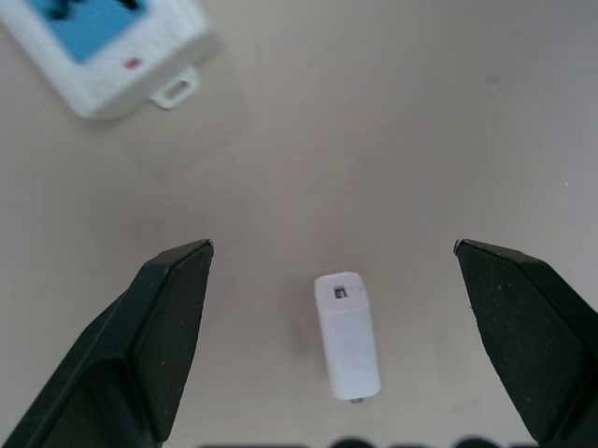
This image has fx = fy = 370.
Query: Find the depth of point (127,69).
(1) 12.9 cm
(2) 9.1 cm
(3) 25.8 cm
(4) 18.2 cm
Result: 1
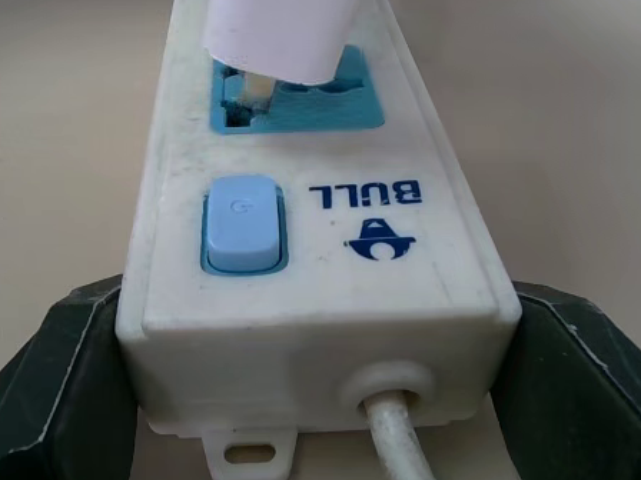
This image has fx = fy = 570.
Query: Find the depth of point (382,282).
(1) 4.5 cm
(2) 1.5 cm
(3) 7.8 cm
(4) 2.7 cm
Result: 3
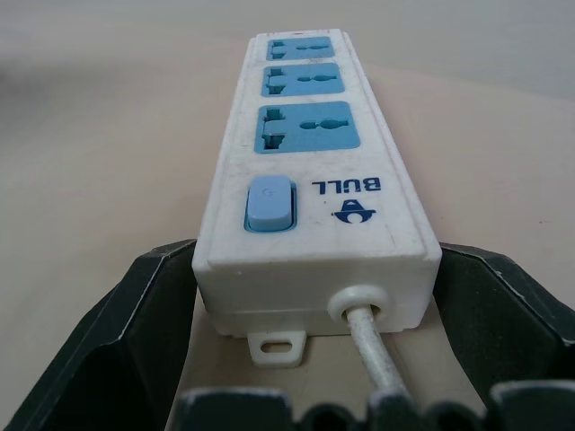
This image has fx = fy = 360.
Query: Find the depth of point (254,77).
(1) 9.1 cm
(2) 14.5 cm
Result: 2
